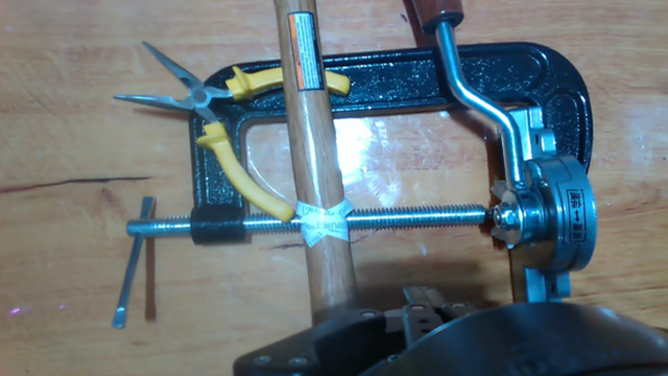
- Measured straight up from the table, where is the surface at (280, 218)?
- ~0.034 meters.
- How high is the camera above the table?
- ~0.365 meters.
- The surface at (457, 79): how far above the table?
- ~0.049 meters.
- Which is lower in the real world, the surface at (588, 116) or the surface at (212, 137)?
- The surface at (588, 116).
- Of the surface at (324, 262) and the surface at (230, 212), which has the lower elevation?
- The surface at (230, 212).
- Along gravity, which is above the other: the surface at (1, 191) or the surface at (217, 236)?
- The surface at (217, 236).
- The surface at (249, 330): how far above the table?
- ~0.000 meters.
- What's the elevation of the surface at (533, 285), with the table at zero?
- ~0.034 meters.
